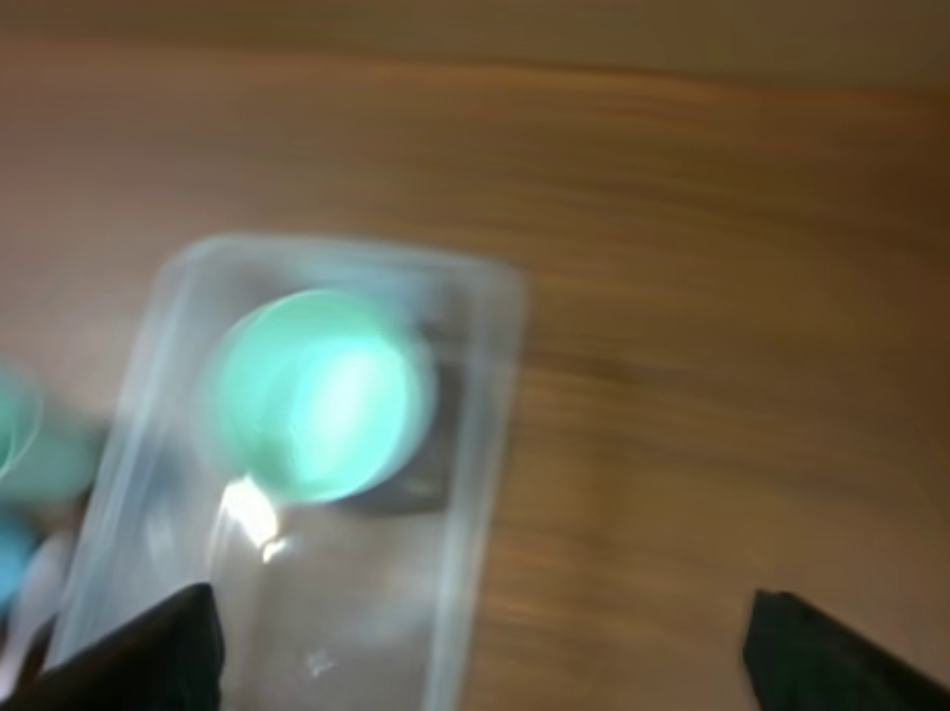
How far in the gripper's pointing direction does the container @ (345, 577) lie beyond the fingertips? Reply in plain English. The container @ (345, 577) lies ahead of the gripper tips, along the gripper axis, by 239 millimetres.
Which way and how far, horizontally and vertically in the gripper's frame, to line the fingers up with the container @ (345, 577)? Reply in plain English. To center the container @ (345, 577) on the tool axis, the gripper moves 95 millimetres to the left and 206 millimetres down.
